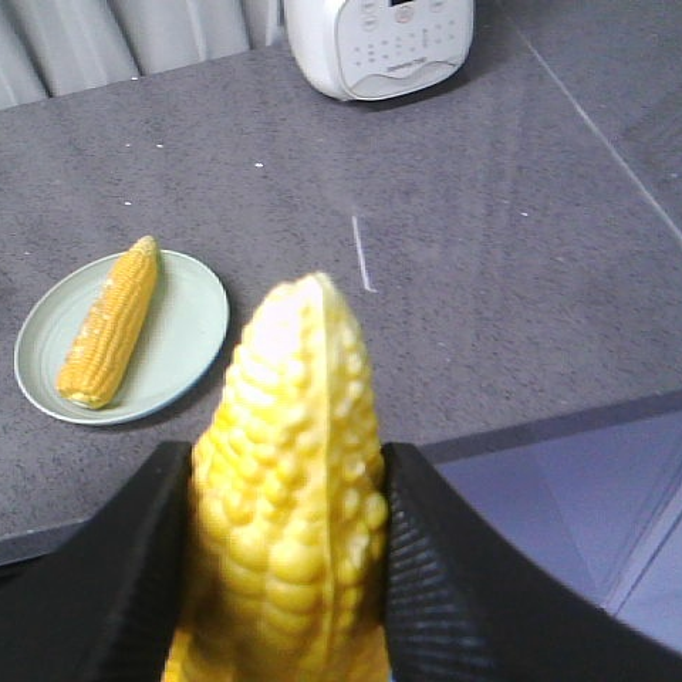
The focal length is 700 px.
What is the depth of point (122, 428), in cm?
58.6
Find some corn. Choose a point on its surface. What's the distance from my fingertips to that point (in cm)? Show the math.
Where the fingertips would meet: at (290, 494), depth ≈ 12.0 cm
Corn: at (94, 368), depth ≈ 57.2 cm
Ahead = object depth − fingertip depth = 57.2 − 12.0 = 45.2 cm
Right of the fingertips ≈ -15.9 cm
Down from the fingertips ≈ 1.0 cm
Straight-line distance = √(ahead² + right² + down²) = √(45.2² + (-15.9)² + 1.0²) = 47.9 cm
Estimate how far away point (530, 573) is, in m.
0.080
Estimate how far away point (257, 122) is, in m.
0.824
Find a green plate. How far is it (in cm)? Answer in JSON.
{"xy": [182, 333], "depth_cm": 62.8}
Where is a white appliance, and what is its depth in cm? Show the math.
Position in the image: (355, 49)
Edge pixels: (291, 49), (468, 49)
Size in pixels = 468 − 291 = 177 px
Real size ≈ 19.9 cm
Distance from the camera = focal length × real size ÷ size in pixels = 700 × 19.9 ÷ 177 = 78.7 cm
